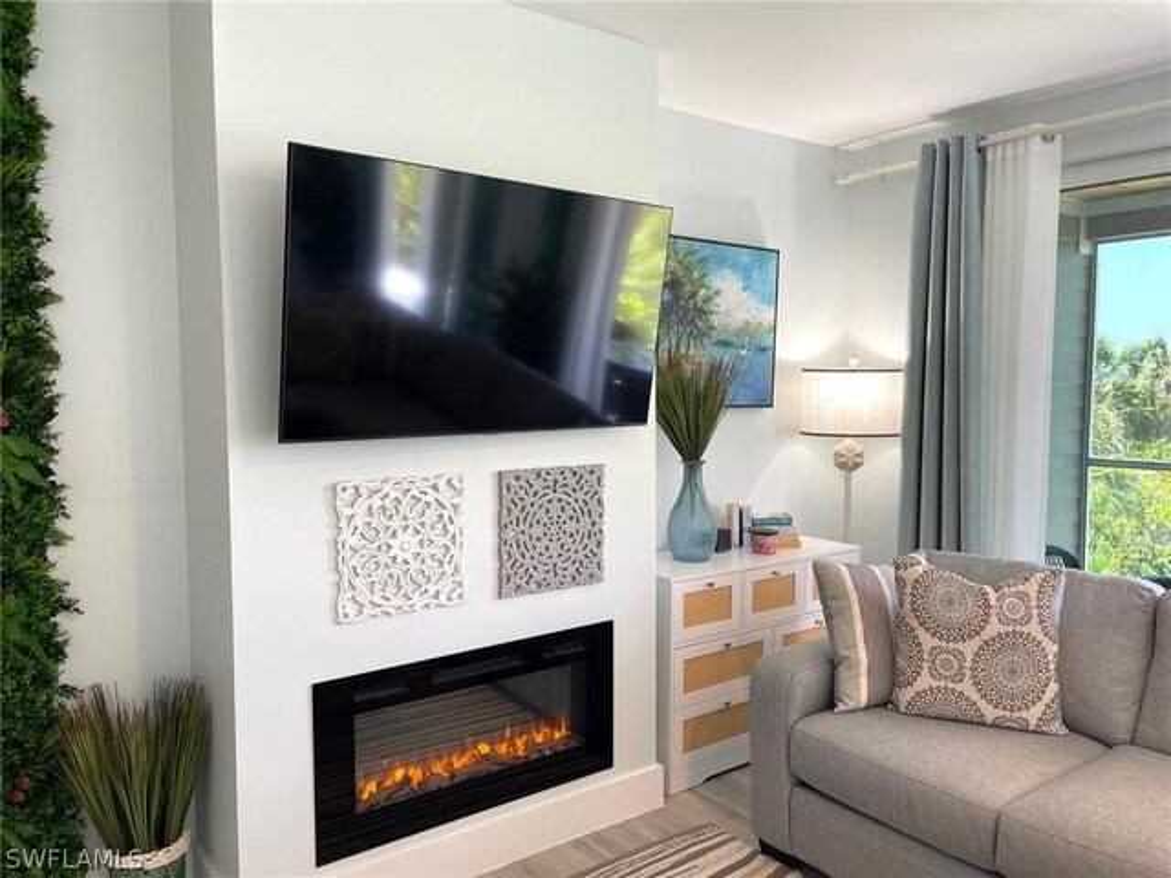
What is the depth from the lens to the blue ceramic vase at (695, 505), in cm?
323.4
